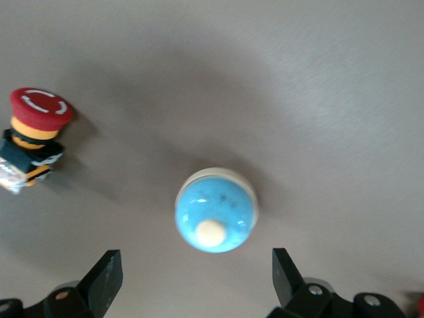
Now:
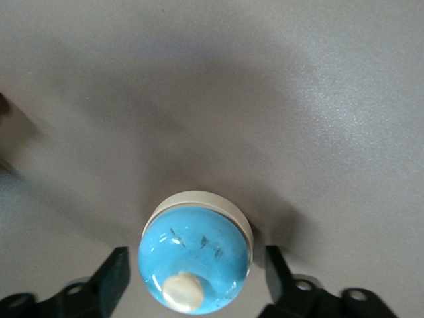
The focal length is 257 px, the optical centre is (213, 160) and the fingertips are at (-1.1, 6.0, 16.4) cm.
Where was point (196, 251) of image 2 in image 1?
[218, 204]
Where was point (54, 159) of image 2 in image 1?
[109, 150]
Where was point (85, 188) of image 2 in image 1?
[132, 171]
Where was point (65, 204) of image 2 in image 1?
[117, 184]
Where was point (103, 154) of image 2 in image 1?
[145, 145]
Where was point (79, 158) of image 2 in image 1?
[127, 149]
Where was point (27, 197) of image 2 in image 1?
[89, 181]
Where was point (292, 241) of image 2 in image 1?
[282, 200]
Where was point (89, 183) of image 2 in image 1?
[135, 167]
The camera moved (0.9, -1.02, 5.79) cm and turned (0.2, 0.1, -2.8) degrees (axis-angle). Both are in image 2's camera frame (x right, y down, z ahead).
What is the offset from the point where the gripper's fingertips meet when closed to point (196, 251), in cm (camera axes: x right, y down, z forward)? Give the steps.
Match in image 1: (218, 204)
Lens distortion: small
Corrected for the turn = (218, 204) rotated by (-0.2, -0.1, 2.8) degrees = (215, 205)
Shift in y = 205 - 251 = -46 px
Pixels from centre = 205 - 160 = 45 px
Depth = (focal length · move down - pixels from centre · move ahead) / shift = (257 · (-1.02) - 45 · 5.79) / (-46) = (-262.14 - 260.55) / (-46) = -522.69 / (-46) = 11.4 cm
Right of the camera = (x - centre x) · depth / focal length = (196 - 213) · 11.4 / 257 = -0.8 cm
Down from the camera = (y - centre y) · depth / focal length = (251 - 160) · 11.4 / 257 = 4.0 cm
From the fingertips = (right, down, depth) - fingertips = (-0.8, 4.0, 11.4) - (-1.1, 6.0, 16.4) = (0.3, -2.0, -5.0) cm
If I closed now, would that point be between the fingertips? no
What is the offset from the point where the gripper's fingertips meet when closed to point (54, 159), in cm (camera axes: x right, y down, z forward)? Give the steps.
Match in image 1: (109, 150)
Lens distortion: small
Corrected for the turn = (109, 150) rotated by (-0.2, -0.1, 2.8) degrees = (109, 146)
Shift in x = 109 - 54 = 55 px
Pixels from centre = 109 - 213 = -104 px
Depth = (focal length · move right - pixels from centre · move ahead) / shift = (257 · 0.9 - (-104) · 5.79) / 55 = (231.3 - (-602.16)) / 55 = 833.46 / 55 = 15.2 cm
Right of the camera = (x - centre x) · depth / focal length = (54 - 213) · 15.2 / 257 = -9.4 cm
Down from the camera = (y - centre y) · depth / focal length = (159 - 160) · 15.2 / 257 = -0.1 cm
From the fingertips = (right, down, depth) - fingertips = (-9.4, -0.1, 15.2) - (-1.1, 6.0, 16.4) = (-8.3, -6.1, -1.2) cm
If I closed now, would that point be between the fingertips? no
